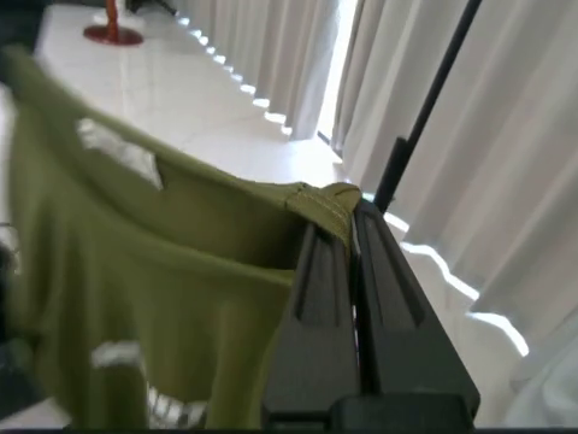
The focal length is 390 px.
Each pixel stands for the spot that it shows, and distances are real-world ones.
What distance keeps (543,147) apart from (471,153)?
267 millimetres

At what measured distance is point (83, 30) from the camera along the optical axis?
9.491 ft

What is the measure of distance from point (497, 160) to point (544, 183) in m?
0.18

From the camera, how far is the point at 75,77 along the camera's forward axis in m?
2.32

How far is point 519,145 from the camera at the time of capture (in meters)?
1.27

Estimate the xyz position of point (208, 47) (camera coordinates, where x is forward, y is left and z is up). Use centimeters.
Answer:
(303.9, 62.0, 131.8)

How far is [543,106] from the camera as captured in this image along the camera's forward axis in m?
1.18

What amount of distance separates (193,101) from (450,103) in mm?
1523

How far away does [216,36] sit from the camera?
9.531 feet

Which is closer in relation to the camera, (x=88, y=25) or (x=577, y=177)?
(x=577, y=177)

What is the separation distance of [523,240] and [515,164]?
0.26 meters

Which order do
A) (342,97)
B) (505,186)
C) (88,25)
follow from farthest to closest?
(88,25)
(342,97)
(505,186)

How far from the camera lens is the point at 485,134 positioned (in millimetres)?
1374

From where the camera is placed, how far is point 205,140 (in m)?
2.08

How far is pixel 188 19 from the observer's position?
3.28 m

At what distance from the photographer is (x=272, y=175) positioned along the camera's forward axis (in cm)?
193.7

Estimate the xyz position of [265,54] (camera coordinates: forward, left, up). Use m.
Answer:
(2.424, 0.145, 1.012)

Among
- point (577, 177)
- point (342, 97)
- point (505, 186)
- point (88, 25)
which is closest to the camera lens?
point (577, 177)

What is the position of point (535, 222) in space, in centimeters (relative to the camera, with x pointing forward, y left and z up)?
(125.2, -82.8, -1.8)

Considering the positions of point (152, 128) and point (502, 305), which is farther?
point (152, 128)

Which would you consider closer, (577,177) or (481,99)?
(577,177)

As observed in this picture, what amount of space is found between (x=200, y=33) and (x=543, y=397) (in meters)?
3.32

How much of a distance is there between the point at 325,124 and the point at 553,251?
1.32 m
